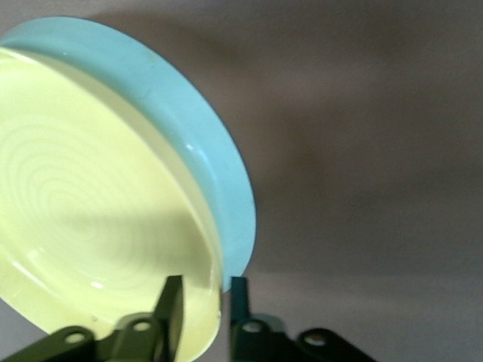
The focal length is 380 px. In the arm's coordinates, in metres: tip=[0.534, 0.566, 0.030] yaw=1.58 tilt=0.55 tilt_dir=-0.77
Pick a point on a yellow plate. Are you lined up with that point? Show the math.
Yellow plate: pixel (63, 198)
Where the gripper would land: (207, 299)
Error right in the picture ≈ -0.075 m
Error up in the picture ≈ 0.034 m
Picture right, in the arm's axes = (cos(yaw), sin(yaw)) = (cos(1.58), sin(1.58)) = (-0.009, 1.000)
Picture up, in the arm's axes = (-sin(yaw), cos(yaw)) = (-1.000, -0.009)
Move = error right × picture right + error up × picture up = -0.075 × (-0.009, 1.000) + 0.034 × (-1.000, -0.009) = (-0.033, -0.075) m
Target = tip + move = (0.534, 0.566) + (-0.033, -0.075) = (0.501, 0.491) m
Length of the move = √((-0.033)² + (-0.075)²) = 0.082 m
Lined up (within 0.02 m)? 0.082 ≥ 0.02, so no
